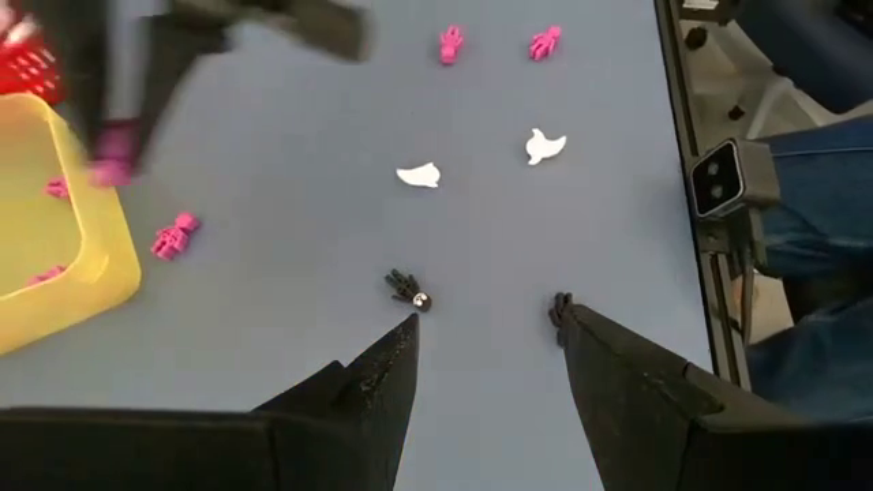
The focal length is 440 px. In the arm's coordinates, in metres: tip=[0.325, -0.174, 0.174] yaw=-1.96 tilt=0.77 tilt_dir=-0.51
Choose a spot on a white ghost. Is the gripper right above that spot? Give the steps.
White ghost: at (543, 147)
Going straight down, the gripper lands at: (427, 397)
Offset right in the picture ≈ 0.085 m
Offset up in the picture ≈ 0.177 m
Picture right, in the arm's axes = (cos(yaw), sin(yaw)) = (cos(-1.96), sin(-1.96)) = (-0.379, -0.925)
Picture up, in the arm's axes = (-sin(yaw), cos(yaw)) = (0.925, -0.379)
Move = offset right · picture right + offset up · picture up = 0.085 · (-0.379, -0.925) + 0.177 · (0.925, -0.379) = (0.132, -0.146) m
Goal = tip + move = (0.325, -0.174) + (0.132, -0.146) = (0.457, -0.320) m
Length of the move = √(0.132² + (-0.146)²) = 0.197 m
Lined up (within 0.02 m)? 0.197 ≥ 0.02, so no
